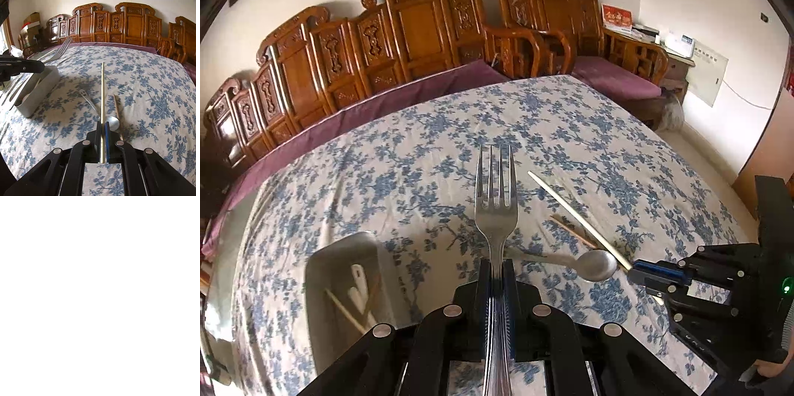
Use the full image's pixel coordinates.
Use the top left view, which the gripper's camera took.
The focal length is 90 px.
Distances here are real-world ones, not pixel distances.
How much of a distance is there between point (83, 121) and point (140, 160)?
161 millimetres

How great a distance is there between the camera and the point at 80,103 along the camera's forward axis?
9.53 inches

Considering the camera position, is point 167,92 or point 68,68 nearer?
point 167,92

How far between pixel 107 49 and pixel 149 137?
52.8cm

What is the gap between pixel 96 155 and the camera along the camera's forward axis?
63mm

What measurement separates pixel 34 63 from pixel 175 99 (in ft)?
1.173

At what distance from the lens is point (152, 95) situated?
237mm

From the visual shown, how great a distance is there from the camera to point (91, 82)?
0.984ft

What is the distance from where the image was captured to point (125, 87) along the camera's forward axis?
0.885 ft

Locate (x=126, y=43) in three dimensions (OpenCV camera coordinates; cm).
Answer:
(35.3, -71.5, 102.1)

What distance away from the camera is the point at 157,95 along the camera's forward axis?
0.236m

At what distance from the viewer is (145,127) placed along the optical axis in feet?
0.575

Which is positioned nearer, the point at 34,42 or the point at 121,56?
the point at 121,56

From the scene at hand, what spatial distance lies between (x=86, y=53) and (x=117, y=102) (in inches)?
16.13

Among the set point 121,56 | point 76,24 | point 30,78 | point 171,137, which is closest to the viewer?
point 171,137

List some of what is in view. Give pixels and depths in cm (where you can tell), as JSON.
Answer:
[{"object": "pale chopstick", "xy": [103, 90], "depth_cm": 17.3}, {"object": "steel spoon", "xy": [113, 122], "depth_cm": 18.0}, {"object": "brown chopstick", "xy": [116, 106], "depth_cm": 22.0}, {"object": "blue floral cloth", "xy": [156, 98], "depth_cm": 22.9}, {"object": "grey utensil box", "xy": [39, 89], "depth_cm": 24.4}, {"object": "fork", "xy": [61, 49]}]

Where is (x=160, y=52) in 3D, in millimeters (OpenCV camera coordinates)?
(639, -485, 707)

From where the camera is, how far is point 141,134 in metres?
0.166
